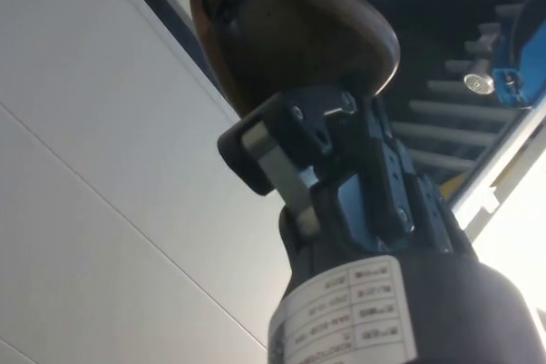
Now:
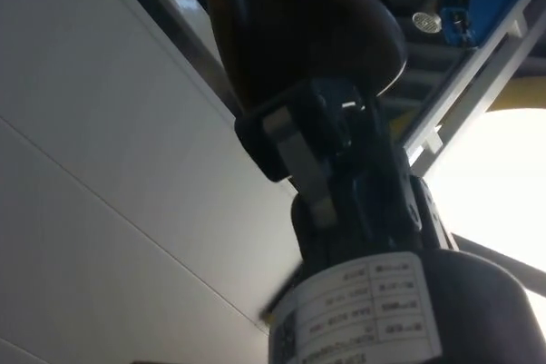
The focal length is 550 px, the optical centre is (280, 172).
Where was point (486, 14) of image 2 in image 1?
[539, 74]
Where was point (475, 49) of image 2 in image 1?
[529, 109]
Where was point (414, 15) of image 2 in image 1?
[466, 77]
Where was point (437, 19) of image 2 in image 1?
[489, 80]
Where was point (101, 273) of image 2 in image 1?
[152, 319]
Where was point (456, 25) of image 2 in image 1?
[509, 86]
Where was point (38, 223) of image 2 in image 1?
[97, 266]
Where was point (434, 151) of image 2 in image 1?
[490, 210]
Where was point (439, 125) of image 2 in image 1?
[494, 186]
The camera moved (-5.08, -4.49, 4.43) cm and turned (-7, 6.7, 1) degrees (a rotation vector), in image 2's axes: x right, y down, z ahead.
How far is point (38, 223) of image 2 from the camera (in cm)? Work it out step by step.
Match in image 1: (97, 266)
Lens distortion: small
Without the rotation = (97, 266) rotated by (7, -6.7, -1) degrees = (27, 204)
Parallax in y = 204 − 223 = -19 px
Pixels from centre = 204 − 172 = 32 px
Depth = (focal length × move down − pixels from centre × move ahead) ÷ parallax = (550 × (-4.49) − 32 × 4.43) ÷ (-19) = (-2469.5 − 141.76) ÷ (-19) = -2611.26 ÷ (-19) = 137.4 cm
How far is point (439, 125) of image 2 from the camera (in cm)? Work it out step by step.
Match in image 1: (494, 186)
Lens distortion: small
Without the rotation = (494, 186) rotated by (7, -6.7, -1) degrees = (423, 116)
Parallax in x = 423 − 439 = -16 px
Pixels from centre = 423 − 280 = 143 px
Depth = (focal length × move right − pixels from centre × move ahead) ÷ parallax = (550 × (-5.08) − 143 × 4.43) ÷ (-16) = (-2794 − 633.49) ÷ (-16) = -3427.49 ÷ (-16) = 214.2 cm
